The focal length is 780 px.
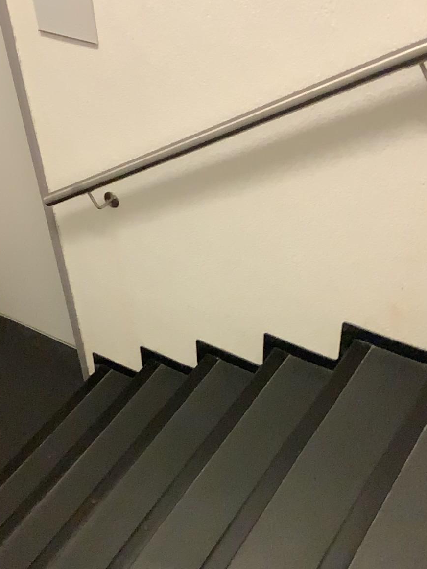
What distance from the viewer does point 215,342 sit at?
270 cm

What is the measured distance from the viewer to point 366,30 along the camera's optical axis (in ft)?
5.79

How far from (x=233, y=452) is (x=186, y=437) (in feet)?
0.83

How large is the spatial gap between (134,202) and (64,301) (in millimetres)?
760

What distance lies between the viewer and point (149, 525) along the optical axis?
211 cm

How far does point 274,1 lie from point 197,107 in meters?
0.41

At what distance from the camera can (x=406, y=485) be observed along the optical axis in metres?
1.75

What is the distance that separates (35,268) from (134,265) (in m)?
0.73

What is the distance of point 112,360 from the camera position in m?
3.18

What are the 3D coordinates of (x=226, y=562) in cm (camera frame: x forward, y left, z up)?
(179, -3, -65)

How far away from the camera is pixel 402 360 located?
2257 mm

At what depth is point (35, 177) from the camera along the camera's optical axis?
2721mm

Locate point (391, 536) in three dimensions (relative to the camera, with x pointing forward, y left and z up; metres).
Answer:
(1.65, -0.38, -0.54)

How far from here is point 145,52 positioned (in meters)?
2.14

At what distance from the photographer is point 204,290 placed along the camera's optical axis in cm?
259

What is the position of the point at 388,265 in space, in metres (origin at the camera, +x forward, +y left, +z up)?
(2.12, -0.47, 0.05)
